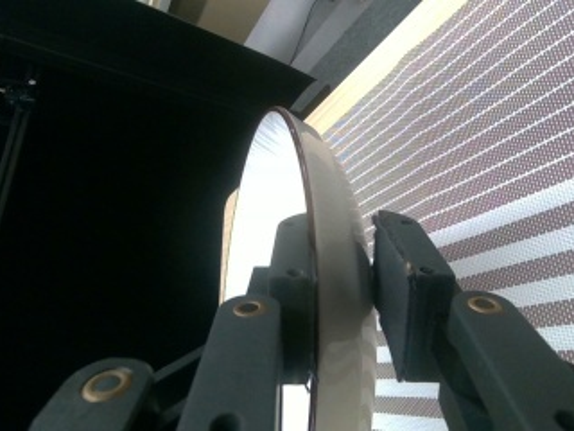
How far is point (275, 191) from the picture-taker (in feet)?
0.69

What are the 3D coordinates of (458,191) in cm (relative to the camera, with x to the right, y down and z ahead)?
(11.2, -1.6, 24.9)

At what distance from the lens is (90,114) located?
1362 millimetres

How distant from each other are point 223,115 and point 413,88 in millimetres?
1295

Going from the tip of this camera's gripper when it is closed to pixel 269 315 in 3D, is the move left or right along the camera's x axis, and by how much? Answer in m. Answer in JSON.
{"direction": "left", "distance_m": 0.018}

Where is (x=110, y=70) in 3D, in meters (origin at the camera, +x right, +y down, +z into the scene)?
(-0.598, -0.492, 1.357)

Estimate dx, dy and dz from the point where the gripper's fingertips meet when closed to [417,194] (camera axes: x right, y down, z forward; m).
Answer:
(0.080, -0.022, 0.169)

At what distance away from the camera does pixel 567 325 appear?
179 mm

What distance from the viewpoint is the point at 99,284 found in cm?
125.6

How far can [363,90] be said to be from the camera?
1.198ft

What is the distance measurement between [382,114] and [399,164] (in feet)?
0.18

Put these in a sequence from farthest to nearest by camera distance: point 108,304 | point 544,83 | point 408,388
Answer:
point 108,304, point 408,388, point 544,83

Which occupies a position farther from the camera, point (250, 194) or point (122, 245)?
point (122, 245)

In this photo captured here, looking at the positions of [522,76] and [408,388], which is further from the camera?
[408,388]

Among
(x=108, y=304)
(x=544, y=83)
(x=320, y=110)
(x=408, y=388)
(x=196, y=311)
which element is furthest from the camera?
(x=196, y=311)

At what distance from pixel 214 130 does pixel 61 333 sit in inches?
33.56

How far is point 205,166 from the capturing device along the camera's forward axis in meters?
1.53

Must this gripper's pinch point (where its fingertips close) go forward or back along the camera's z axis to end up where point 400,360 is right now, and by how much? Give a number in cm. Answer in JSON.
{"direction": "back", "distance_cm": 3.4}

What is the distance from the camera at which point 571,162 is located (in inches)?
7.40

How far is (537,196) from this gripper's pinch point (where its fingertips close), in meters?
0.15

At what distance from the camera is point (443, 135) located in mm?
267

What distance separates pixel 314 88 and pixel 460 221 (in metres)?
1.42

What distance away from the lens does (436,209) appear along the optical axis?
10.30 inches

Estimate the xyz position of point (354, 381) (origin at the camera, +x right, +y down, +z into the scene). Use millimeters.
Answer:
(14, 35, 81)

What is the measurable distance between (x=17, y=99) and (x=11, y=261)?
50.5 cm

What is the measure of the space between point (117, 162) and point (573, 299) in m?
1.41

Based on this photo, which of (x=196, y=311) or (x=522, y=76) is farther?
(x=196, y=311)
